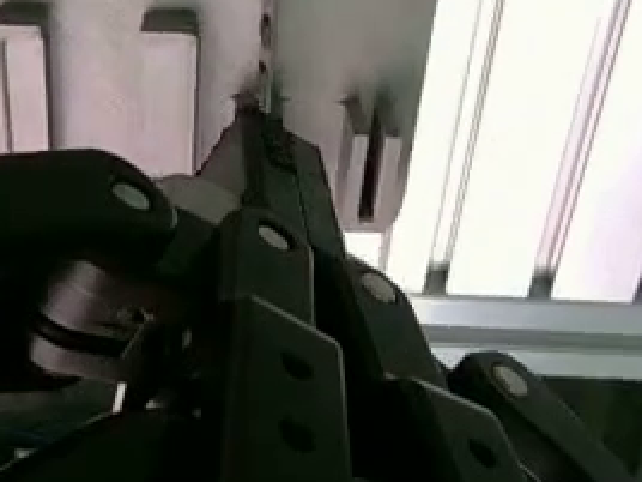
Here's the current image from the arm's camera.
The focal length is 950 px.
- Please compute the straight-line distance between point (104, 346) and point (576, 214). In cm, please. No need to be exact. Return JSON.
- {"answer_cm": 27}
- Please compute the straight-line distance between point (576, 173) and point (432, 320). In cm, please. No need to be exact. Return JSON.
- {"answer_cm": 8}
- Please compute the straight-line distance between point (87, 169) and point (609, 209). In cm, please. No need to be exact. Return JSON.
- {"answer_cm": 27}
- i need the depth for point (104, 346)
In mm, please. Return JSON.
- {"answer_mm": 112}
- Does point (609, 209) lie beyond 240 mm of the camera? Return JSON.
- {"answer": true}
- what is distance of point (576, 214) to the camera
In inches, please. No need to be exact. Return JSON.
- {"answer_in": 14}
